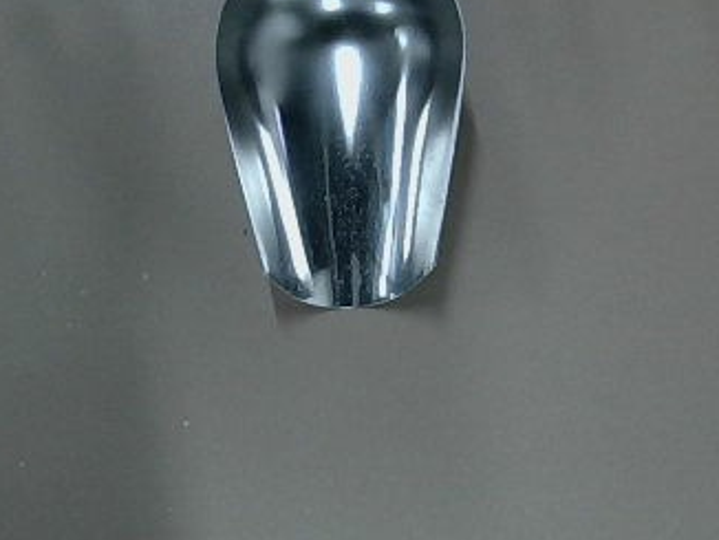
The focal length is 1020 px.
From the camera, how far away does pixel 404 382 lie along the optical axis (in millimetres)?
419

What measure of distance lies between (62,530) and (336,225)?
168mm

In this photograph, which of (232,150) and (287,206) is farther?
(232,150)

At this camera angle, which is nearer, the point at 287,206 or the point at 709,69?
the point at 287,206

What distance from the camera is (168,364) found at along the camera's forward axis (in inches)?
16.47

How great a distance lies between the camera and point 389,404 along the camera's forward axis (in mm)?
418

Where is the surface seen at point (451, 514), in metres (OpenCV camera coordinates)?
(0.036, 0.098, 0.413)

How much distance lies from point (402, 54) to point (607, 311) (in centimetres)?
13.3

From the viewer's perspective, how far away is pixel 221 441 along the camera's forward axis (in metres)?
0.41

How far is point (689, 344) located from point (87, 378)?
245 millimetres

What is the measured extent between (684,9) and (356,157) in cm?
15.3

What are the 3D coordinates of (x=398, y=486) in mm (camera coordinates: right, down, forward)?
(15, 87, 414)

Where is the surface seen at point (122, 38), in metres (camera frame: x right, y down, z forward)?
(-0.102, -0.100, 0.434)

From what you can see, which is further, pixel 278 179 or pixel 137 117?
pixel 137 117

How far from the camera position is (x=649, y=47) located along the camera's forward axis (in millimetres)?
435

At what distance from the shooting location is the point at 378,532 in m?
0.41

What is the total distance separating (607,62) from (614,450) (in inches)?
6.25

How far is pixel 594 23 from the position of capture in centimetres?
43.6

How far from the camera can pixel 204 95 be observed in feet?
1.42

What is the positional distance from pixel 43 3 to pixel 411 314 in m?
0.21

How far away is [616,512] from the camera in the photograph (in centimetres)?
41.4
